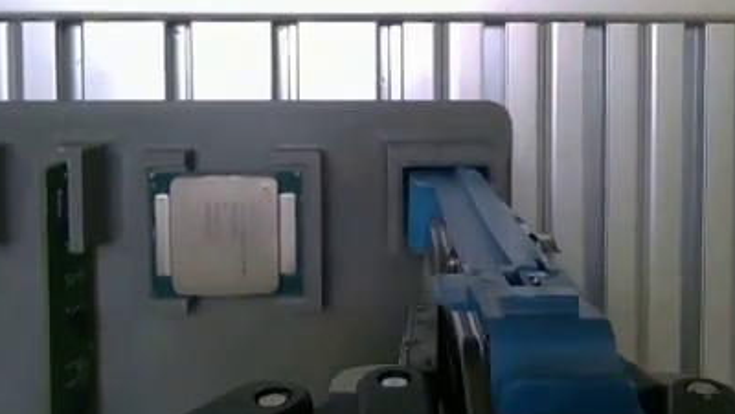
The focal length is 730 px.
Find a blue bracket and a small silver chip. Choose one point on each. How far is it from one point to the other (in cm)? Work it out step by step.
Blue bracket: at (561, 379), depth ≈ 10.6 cm
Small silver chip: at (225, 236), depth ≈ 25.2 cm
Difference in the image plane ≈ 9.0 cm
Depth difference = 25.2 - 10.6 = 14.6 cm
Distance = √(difference in the image plane² + depth difference²) = √(9.0² + 14.6²) = 17.2 cm
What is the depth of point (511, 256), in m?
0.153
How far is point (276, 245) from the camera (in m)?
0.255
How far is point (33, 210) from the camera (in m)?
0.253
